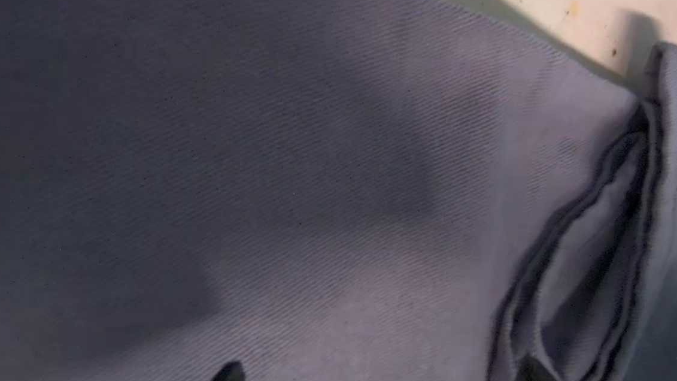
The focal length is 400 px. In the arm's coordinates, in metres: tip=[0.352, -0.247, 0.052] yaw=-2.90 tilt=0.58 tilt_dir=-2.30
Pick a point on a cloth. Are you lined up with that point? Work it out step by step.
Cloth: pixel (175, 152)
Spot straight below the gripper: (327, 312)
Error right in the image ≈ -0.037 m
Error up in the image ≈ 0.048 m
Image right, in the arm's axes = (cos(yaw), sin(yaw)) = (cos(-2.90), sin(-2.90)) = (-0.971, -0.239)
Image up, in the arm's axes = (-sin(yaw), cos(yaw)) = (0.239, -0.971)
Move = error right × image right + error up × image up = -0.037 × (-0.971, -0.239) + 0.048 × (0.239, -0.971) = (0.047, -0.038) m
Target = tip + move = (0.352, -0.247) + (0.047, -0.038) = (0.399, -0.285) m
Length of the move = √(0.047² + (-0.038)²) = 0.060 m
Lined up (within 0.02 m)? 0.060 ≥ 0.02, so no
